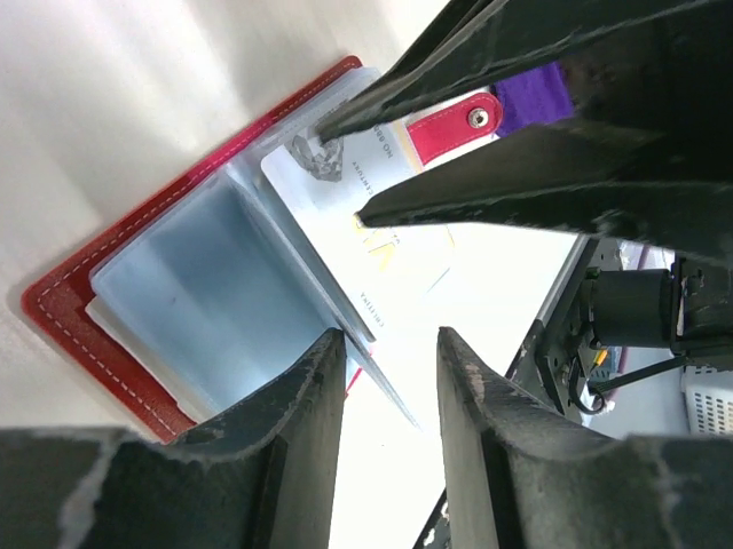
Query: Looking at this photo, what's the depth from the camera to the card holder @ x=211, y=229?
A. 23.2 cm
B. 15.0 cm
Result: B
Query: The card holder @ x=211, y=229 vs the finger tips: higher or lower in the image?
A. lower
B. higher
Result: B
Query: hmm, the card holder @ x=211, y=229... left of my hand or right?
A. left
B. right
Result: A
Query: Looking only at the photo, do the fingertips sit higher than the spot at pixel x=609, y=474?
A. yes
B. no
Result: A
